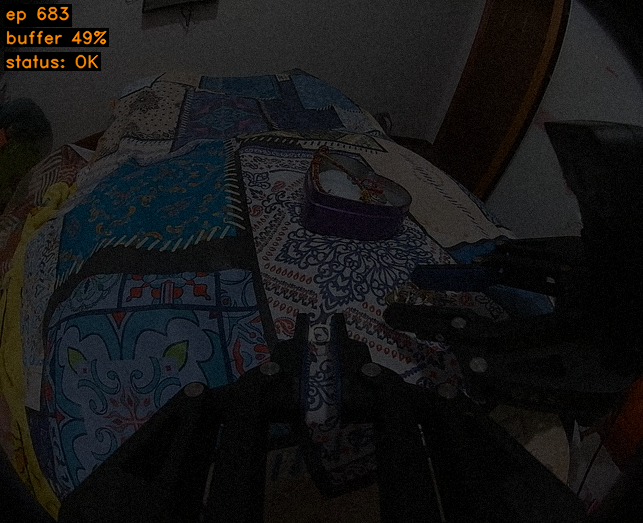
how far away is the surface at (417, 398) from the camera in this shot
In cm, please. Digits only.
6.5

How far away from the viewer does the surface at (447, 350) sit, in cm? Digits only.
13.8

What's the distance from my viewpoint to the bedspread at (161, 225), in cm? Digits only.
17.3

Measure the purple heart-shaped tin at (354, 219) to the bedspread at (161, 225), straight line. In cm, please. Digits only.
15.8

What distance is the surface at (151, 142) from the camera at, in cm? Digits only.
35.7

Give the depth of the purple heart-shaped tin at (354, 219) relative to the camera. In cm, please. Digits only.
18.6

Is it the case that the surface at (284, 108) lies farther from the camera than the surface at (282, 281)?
Yep

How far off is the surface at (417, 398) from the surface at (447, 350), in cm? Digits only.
9.0

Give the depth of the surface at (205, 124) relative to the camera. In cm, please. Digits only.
43.0

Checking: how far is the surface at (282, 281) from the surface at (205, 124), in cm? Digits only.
45.7

